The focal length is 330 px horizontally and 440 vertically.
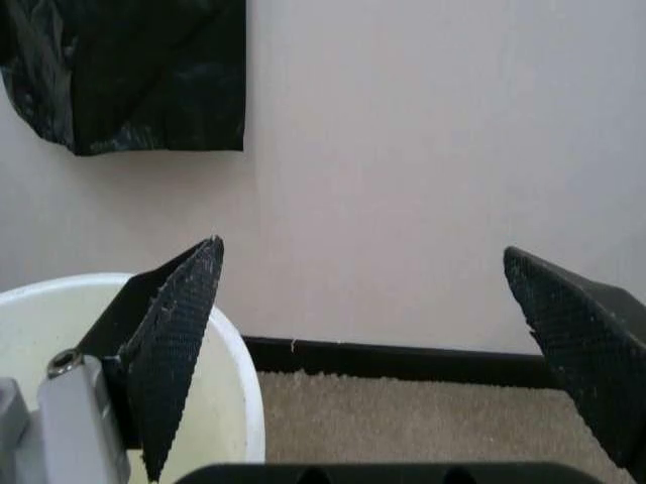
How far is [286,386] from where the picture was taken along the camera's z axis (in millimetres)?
555

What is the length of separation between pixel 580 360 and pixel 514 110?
15.97 inches

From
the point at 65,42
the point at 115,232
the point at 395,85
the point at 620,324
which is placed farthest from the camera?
the point at 115,232

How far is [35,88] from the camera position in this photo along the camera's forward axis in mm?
367

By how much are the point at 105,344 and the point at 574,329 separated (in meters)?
0.117

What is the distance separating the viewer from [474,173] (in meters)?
0.449

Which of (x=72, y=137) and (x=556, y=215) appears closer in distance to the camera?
(x=72, y=137)

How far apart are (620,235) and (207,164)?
0.609m

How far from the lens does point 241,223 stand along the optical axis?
0.479 metres

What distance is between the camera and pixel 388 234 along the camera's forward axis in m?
0.484

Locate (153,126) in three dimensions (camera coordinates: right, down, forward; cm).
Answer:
(-19.2, -10.2, 37.5)

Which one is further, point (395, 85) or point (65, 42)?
point (395, 85)

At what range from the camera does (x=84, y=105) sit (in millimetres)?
337

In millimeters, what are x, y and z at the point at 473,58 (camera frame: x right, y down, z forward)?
(187, -170, 395)

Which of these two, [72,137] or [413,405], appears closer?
[72,137]

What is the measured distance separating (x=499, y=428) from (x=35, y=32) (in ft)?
2.391

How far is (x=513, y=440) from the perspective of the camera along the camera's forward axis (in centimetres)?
51.2

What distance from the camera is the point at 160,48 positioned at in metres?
0.355

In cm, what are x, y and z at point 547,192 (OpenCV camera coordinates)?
(32.2, -5.6, 45.9)

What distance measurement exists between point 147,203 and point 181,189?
0.178 ft

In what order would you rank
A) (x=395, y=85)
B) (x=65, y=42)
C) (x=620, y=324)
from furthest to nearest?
(x=395, y=85) > (x=65, y=42) > (x=620, y=324)

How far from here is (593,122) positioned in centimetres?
42.2

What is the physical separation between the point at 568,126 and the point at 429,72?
0.648 feet
